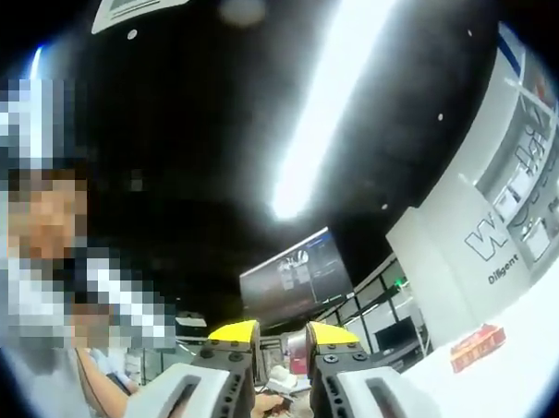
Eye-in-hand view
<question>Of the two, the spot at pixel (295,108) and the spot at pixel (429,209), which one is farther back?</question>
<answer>The spot at pixel (429,209)</answer>
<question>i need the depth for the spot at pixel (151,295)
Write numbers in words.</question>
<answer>Three hundred twenty-five centimetres</answer>
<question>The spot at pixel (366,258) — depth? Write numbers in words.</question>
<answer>Three hundred forty-five centimetres</answer>
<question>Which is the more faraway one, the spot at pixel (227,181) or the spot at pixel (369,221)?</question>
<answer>The spot at pixel (369,221)</answer>
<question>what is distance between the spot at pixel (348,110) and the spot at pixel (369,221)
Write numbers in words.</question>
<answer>One hundred seventy-six centimetres</answer>
